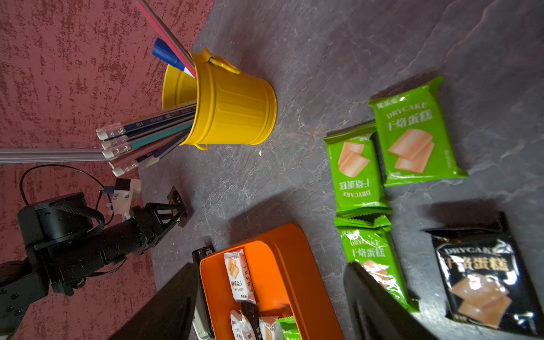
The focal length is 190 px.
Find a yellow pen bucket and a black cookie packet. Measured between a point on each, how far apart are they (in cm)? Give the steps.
Yellow pen bucket: at (237, 105), depth ≈ 21.4 cm
Black cookie packet: at (488, 285), depth ≈ 12.8 cm
Gap across the image ≈ 22.9 cm
Depth gap = 21.4 - 12.8 = 8.6 cm
Distance = sqrt(gap across the image^2 + depth gap^2) = sqrt(22.9^2 + 8.6^2) = 24.5 cm
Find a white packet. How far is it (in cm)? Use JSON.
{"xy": [235, 259], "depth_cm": 31.7}
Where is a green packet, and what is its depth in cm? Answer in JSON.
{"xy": [412, 133], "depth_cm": 15.1}
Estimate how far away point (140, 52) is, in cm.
42.2
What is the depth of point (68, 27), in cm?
33.7
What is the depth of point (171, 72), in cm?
22.8
